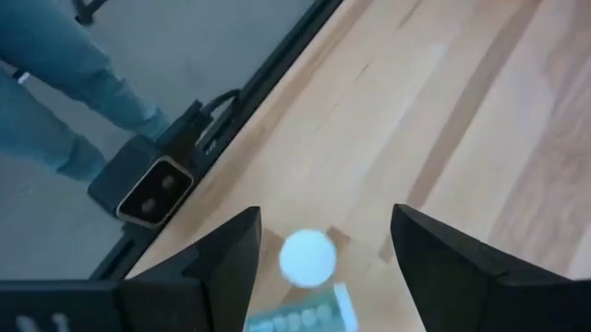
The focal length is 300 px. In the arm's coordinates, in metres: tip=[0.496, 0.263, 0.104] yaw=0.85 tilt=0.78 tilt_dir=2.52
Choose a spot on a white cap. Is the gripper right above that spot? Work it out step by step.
White cap: pixel (307, 258)
Where the gripper would land: (327, 236)
Gap right in the picture ≈ -0.009 m
Gap up in the picture ≈ -0.009 m
Picture right, in the arm's axes = (cos(yaw), sin(yaw)) = (cos(0.85), sin(0.85)) = (0.660, 0.751)
Picture up, in the arm's axes = (-sin(yaw), cos(yaw)) = (-0.751, 0.660)
Move = gap right × picture right + gap up × picture up = -0.009 × (0.660, 0.751) + (-0.009) × (-0.751, 0.660) = (0.001, -0.013) m
Goal = tip + move = (0.496, 0.263) + (0.001, -0.013) = (0.497, 0.250) m
Distance to move = √(0.001² + (-0.013)²) = 0.013 m
Lined up (within 0.02 m)? 0.013 < 0.02, so yes
